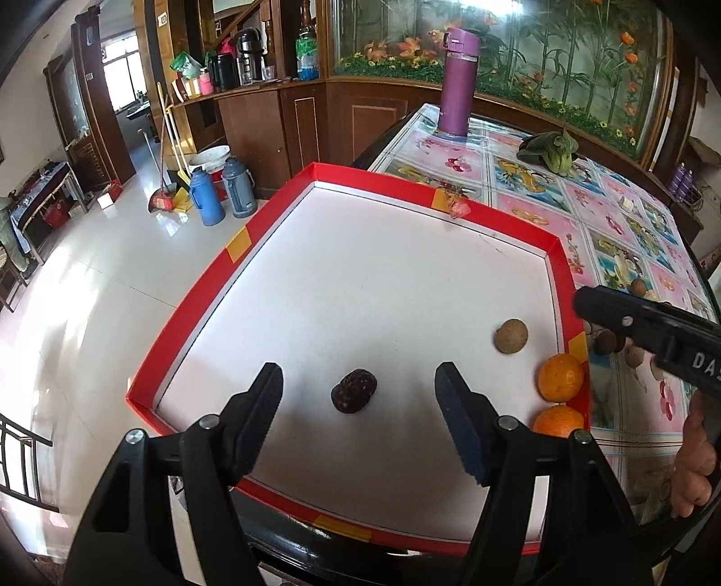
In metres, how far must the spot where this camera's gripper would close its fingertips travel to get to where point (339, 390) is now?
0.020

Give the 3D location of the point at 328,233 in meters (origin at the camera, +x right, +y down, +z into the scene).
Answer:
(-0.025, -0.053, 0.228)

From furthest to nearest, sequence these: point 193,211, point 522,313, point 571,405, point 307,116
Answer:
point 193,211
point 307,116
point 522,313
point 571,405

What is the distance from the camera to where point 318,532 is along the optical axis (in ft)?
0.338

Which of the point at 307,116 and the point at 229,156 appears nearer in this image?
the point at 307,116

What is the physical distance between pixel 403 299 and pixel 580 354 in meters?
0.138

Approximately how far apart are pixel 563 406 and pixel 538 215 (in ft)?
0.846

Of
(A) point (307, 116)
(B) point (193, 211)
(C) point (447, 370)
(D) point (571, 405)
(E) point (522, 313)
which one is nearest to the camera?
(C) point (447, 370)

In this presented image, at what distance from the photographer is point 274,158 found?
135.7 cm

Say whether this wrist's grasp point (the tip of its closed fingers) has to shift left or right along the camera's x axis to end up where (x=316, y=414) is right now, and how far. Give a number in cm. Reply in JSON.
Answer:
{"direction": "left", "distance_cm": 2.2}

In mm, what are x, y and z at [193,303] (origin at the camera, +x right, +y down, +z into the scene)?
(-106, 4, 157)

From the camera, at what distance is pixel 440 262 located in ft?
0.710

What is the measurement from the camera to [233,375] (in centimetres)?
15.1

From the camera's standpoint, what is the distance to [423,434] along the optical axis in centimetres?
13.6

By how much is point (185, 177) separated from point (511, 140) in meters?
1.958

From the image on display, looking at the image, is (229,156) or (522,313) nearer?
(522,313)

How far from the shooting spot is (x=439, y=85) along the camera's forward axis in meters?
0.956

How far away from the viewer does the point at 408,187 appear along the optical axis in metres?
0.245

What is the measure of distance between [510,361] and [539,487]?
0.090 m

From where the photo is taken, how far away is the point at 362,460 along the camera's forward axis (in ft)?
0.416

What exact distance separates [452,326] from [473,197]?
0.199m

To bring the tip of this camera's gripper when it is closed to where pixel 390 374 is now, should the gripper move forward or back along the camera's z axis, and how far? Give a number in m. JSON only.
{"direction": "forward", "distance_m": 0.027}

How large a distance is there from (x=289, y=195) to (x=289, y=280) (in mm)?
87

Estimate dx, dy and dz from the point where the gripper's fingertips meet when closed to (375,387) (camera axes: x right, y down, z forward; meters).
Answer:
(0.010, 0.015, 0.018)

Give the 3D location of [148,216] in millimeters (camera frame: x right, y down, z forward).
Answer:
(-1616, -620, 1621)

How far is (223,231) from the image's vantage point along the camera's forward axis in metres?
1.445

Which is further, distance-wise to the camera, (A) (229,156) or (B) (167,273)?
(A) (229,156)
